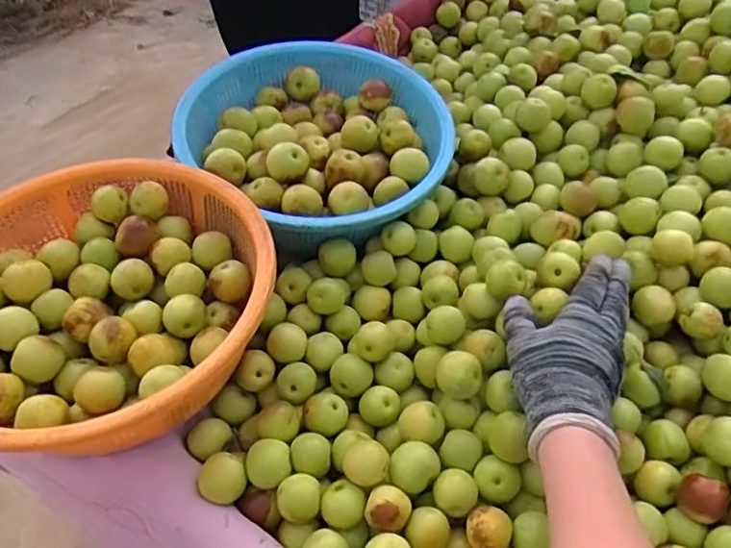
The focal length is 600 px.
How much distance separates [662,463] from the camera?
17.05 inches

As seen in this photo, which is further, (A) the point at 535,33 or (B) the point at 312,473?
(A) the point at 535,33

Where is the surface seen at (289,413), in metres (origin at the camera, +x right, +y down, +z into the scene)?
(-0.057, 0.106, 0.456)

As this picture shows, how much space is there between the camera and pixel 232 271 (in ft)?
1.590

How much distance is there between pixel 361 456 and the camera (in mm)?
424

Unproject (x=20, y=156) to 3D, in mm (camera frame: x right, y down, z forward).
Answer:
(-796, -272, 1386)

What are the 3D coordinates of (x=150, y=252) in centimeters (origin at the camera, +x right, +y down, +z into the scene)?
(-17.9, -1.8, 50.0)

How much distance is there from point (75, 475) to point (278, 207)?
262 mm

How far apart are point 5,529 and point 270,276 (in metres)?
0.661

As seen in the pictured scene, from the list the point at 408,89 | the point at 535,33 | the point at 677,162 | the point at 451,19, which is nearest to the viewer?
the point at 677,162

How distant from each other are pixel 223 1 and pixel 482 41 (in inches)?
19.76

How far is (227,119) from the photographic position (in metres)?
0.604

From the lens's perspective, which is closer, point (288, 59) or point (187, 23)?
point (288, 59)

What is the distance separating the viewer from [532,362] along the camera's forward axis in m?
0.412

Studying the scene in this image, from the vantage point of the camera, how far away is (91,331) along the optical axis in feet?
1.458

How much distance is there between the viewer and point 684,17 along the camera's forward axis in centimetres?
72.6

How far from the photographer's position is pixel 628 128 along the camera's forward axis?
24.48 inches

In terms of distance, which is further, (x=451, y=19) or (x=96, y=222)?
(x=451, y=19)

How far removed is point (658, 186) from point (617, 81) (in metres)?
0.133

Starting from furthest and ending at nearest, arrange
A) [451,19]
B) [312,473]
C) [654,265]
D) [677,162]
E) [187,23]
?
[187,23] > [451,19] > [677,162] > [654,265] > [312,473]

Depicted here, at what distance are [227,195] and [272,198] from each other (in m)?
0.041

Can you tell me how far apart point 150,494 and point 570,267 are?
1.172 ft

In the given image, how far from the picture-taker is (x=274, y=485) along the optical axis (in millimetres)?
427
